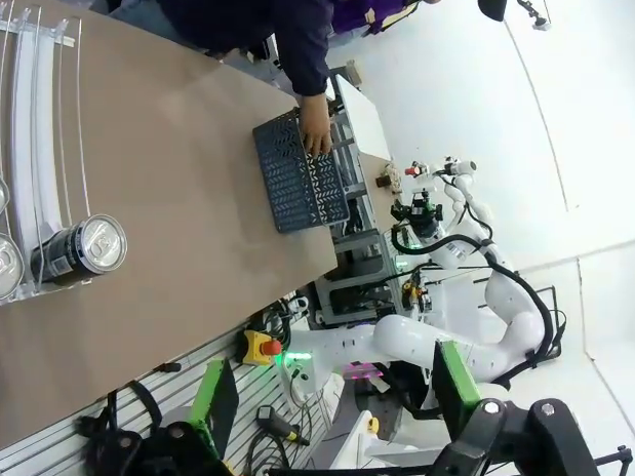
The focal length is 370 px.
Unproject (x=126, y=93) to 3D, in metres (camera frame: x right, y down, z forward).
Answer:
(-0.320, -0.245, 0.536)

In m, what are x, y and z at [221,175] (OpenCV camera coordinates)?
(-0.201, -0.130, 0.749)

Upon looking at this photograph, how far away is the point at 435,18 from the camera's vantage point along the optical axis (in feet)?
11.98

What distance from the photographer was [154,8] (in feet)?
2.22

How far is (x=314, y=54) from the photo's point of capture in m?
0.71

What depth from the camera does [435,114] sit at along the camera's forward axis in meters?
3.83

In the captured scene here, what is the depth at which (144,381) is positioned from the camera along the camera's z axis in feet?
1.98

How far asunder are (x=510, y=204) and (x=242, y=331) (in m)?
3.56

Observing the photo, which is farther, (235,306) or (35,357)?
(235,306)

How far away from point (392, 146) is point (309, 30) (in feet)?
11.69

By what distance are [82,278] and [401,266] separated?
2.45 meters

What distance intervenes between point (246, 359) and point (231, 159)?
0.47 meters

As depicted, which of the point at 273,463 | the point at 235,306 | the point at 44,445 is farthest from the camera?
the point at 273,463

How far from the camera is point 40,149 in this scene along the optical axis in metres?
0.38

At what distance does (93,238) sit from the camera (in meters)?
0.30

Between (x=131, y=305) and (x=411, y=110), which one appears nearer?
(x=131, y=305)

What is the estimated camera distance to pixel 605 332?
321.8cm

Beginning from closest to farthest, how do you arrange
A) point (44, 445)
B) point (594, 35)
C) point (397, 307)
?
1. point (44, 445)
2. point (397, 307)
3. point (594, 35)

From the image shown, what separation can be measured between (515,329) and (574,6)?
4421 mm

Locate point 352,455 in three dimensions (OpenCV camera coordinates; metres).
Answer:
(0.111, 0.704, 1.054)

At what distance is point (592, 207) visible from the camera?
3.21 metres

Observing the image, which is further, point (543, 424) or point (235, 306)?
point (235, 306)

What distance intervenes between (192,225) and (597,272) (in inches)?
165.36
